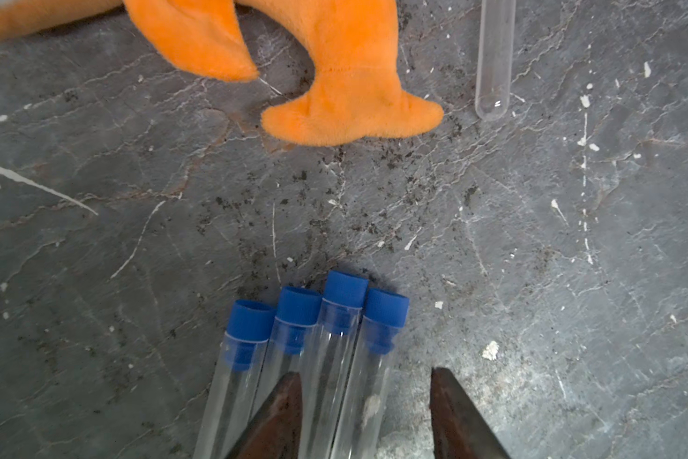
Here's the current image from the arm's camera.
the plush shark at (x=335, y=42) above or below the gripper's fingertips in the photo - above
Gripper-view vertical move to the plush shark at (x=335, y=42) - up
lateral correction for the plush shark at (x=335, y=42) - left
